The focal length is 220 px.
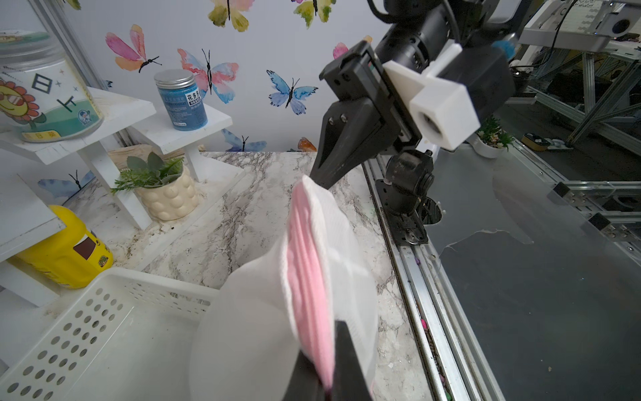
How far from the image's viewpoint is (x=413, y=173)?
422 mm

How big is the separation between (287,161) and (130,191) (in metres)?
0.366

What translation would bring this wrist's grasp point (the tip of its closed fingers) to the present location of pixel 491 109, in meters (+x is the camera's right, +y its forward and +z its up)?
(0.102, 0.041, 0.104)

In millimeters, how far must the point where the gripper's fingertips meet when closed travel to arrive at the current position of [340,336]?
25

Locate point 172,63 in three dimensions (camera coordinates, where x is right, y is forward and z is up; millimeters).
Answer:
(-395, 585, 345)

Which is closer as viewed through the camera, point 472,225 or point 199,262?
point 199,262

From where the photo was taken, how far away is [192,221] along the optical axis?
0.482m

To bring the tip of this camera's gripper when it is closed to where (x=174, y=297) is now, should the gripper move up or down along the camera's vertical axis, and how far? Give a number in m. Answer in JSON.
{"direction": "down", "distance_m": 0.076}

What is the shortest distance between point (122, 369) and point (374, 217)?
19.21 inches

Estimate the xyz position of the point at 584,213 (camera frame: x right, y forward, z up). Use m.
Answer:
(0.666, 0.572, -0.020)

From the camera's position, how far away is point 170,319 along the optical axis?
13.73 inches

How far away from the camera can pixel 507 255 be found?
1.546 ft

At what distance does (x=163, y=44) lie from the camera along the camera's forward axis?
22.04 inches

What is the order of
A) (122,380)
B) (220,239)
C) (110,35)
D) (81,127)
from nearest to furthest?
1. (81,127)
2. (122,380)
3. (220,239)
4. (110,35)

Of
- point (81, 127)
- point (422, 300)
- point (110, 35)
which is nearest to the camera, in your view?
point (81, 127)

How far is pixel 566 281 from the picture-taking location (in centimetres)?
43.4

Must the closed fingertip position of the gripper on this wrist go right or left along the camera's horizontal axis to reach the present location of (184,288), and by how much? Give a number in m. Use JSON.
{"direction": "left", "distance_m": 0.195}

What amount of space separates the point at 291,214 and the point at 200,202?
496mm

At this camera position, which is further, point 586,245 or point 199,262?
point 586,245

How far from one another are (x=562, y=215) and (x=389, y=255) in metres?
0.479

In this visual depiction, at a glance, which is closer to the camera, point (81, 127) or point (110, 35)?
point (81, 127)

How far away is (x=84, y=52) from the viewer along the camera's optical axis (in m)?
0.551

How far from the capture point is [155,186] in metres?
0.413

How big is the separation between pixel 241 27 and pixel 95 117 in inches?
16.38

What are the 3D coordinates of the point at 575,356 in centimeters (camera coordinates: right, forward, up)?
(39.0, 34.6, -21.9)

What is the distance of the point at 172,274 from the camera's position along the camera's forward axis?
40.5 centimetres

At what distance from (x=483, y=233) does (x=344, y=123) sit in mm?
482
